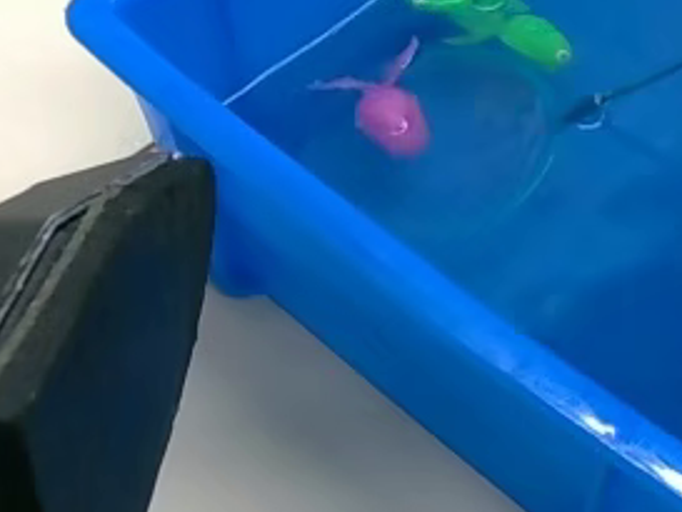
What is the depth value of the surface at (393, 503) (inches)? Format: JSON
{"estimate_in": 8.5}
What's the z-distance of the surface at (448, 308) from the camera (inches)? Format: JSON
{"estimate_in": 6.4}
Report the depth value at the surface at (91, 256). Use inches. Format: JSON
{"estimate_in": 2.9}
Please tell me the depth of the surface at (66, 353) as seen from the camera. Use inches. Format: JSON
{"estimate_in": 2.7}
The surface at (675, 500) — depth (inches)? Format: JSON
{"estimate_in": 5.6}
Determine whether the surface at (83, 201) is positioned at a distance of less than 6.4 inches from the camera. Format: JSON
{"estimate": true}
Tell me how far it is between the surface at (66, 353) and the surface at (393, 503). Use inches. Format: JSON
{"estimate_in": 6.1}
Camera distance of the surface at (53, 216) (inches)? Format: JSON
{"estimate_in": 3.0}
